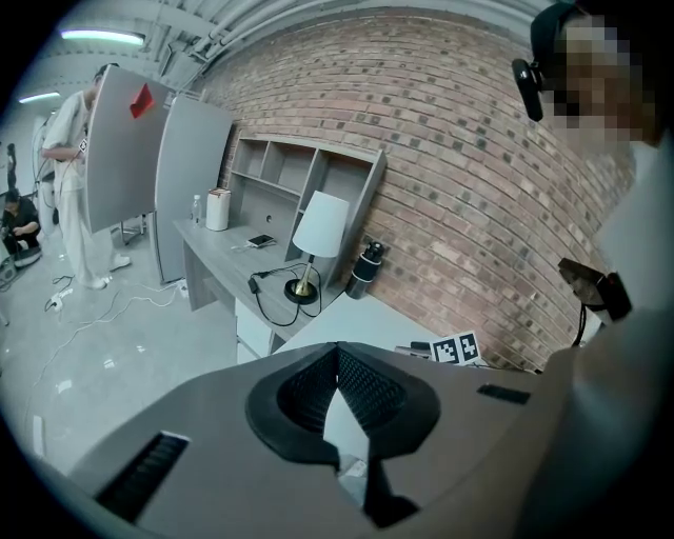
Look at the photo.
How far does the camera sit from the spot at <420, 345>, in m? 0.399 metres.
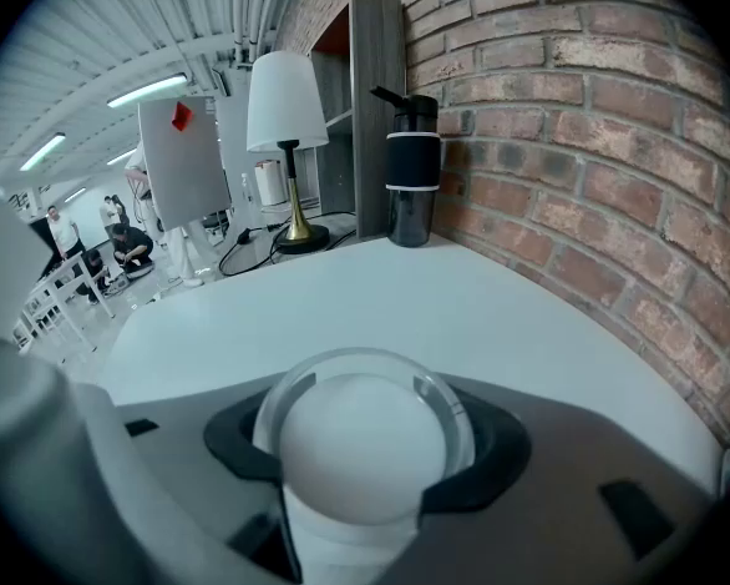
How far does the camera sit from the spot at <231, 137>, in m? 0.912 metres.
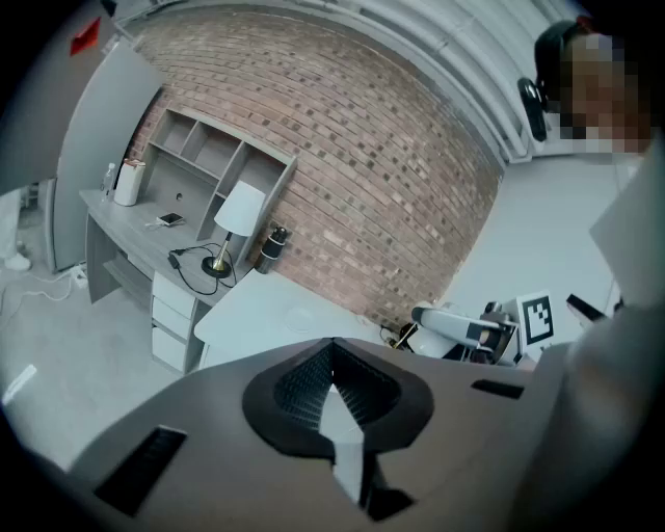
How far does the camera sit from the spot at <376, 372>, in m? 0.066 metres.
